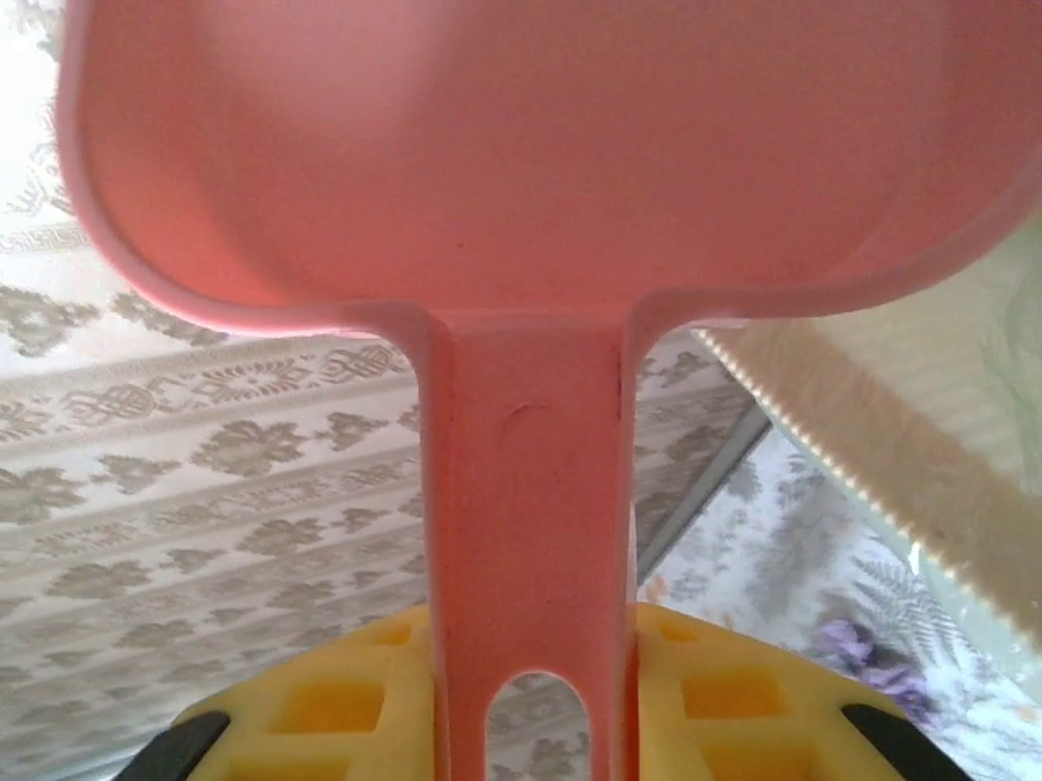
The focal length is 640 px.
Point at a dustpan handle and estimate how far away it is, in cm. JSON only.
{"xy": [526, 397], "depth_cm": 7.2}
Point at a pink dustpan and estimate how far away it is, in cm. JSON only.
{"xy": [512, 187], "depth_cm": 10.5}
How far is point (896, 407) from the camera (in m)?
0.113
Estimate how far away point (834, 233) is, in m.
0.101
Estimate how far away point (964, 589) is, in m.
0.093
